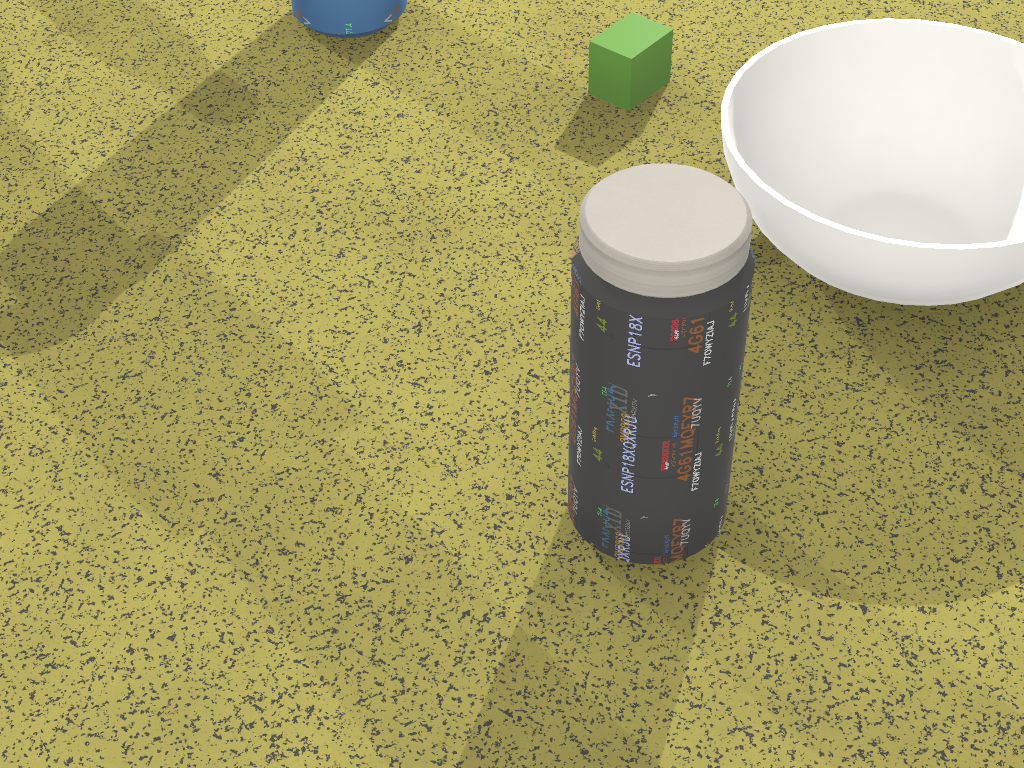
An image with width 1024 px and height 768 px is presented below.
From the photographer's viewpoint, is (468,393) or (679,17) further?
(679,17)

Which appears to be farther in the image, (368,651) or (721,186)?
(368,651)

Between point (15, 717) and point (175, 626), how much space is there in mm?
64

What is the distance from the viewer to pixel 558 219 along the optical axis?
0.76m

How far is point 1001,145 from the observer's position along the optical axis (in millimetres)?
757

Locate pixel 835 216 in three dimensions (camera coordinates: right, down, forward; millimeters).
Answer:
(152, -79, 754)

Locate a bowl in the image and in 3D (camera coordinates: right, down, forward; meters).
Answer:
(886, 157), at (0.181, -0.109, 0.775)

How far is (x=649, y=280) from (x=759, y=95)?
26.8 centimetres

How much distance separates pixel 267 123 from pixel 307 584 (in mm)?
307

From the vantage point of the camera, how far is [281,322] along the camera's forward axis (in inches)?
28.01

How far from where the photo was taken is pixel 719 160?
794mm

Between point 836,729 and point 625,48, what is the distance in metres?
0.39

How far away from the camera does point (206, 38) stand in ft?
2.90

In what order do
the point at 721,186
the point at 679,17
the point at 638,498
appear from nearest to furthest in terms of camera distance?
the point at 721,186 < the point at 638,498 < the point at 679,17

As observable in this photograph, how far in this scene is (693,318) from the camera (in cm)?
51.7

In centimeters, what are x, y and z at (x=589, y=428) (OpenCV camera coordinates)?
(2.7, 1.6, 56.7)

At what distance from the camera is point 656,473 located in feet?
1.86

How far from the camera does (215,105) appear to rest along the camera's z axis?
0.83 metres
